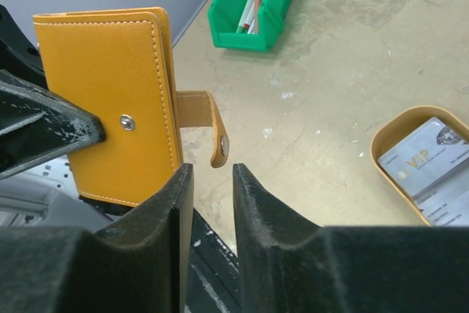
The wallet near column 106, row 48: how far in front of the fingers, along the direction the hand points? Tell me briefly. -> Roughly 0.043 metres ahead of the tips.
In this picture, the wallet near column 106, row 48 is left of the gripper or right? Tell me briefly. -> Easy: left.
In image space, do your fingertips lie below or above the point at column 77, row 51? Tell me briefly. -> In the image, the fingertips are below the point at column 77, row 51.
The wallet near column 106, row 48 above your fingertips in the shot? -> Yes.
